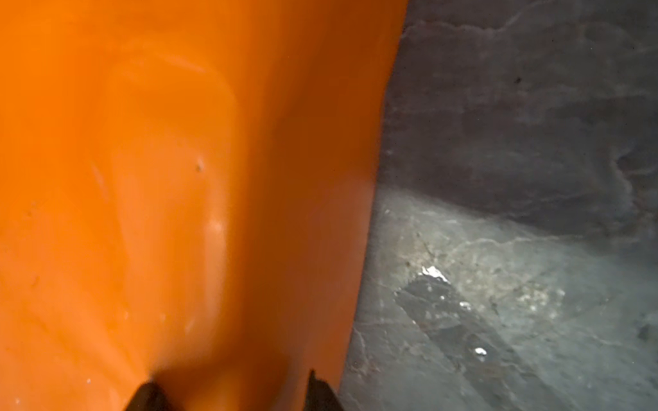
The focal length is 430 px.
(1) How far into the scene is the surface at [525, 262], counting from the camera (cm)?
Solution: The surface at [525, 262] sits about 13.1 centimetres away.
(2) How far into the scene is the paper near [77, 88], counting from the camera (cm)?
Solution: The paper near [77, 88] sits about 6.2 centimetres away.
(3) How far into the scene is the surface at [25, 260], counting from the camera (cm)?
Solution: The surface at [25, 260] sits about 9.2 centimetres away.
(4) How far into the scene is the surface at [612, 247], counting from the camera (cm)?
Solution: The surface at [612, 247] sits about 12.2 centimetres away.
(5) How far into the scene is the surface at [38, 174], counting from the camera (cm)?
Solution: The surface at [38, 174] sits about 7.6 centimetres away.
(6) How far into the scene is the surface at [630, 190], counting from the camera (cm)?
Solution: The surface at [630, 190] sits about 11.6 centimetres away.
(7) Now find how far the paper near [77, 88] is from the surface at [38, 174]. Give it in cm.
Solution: About 2.6 centimetres, straight-line.
